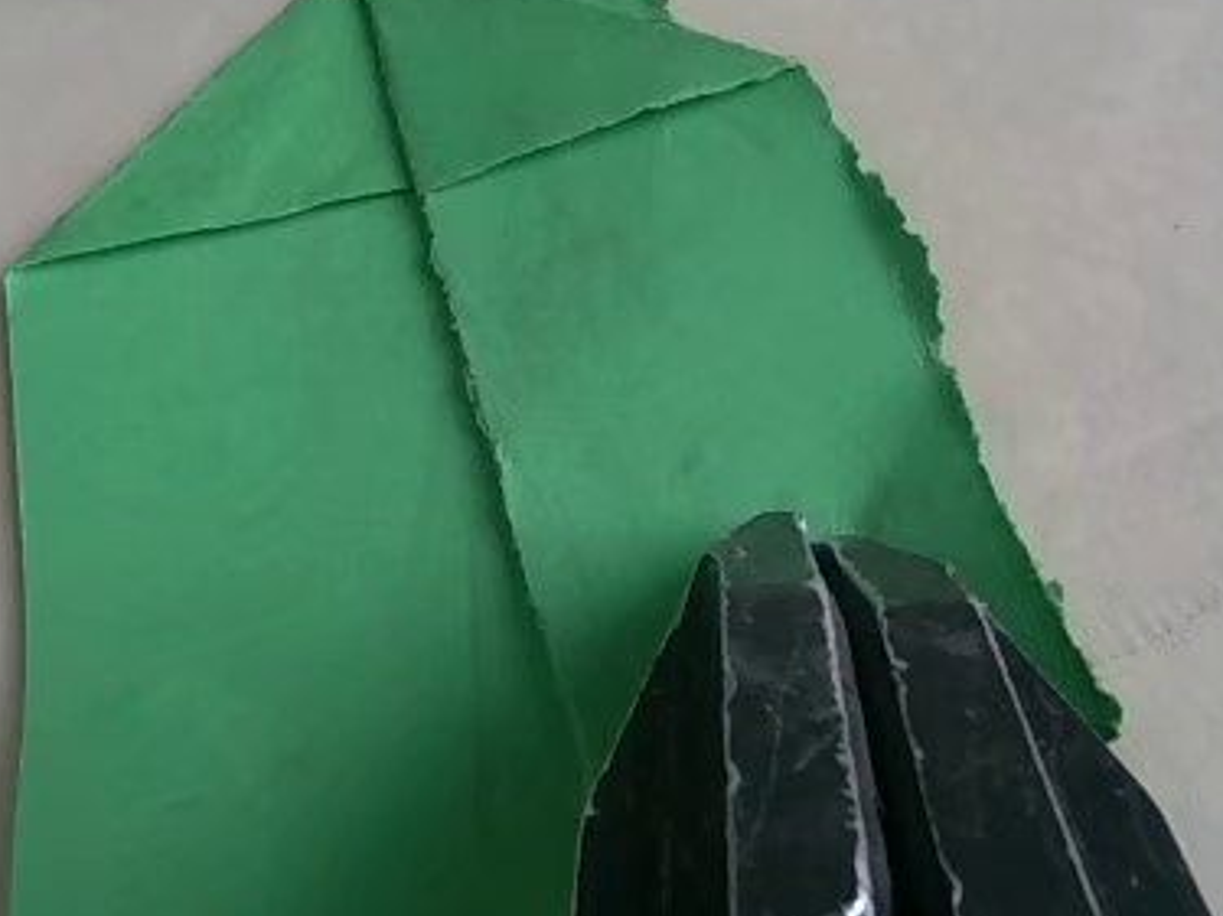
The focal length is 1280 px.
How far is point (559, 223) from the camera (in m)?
0.123
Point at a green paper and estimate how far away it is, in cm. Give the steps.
Location: (510, 281)
Edge pixels: (24, 557), (892, 207)
Apparent span = √((892 - 24)² + (557 - 207)²) = 936 px
Actual span ≈ 8.5 cm
Depth = focal length × actual span / apparent span = 1280 × 8.5 / 936 = 11.6 cm
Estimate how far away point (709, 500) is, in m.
0.108
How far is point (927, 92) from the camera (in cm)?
13.0
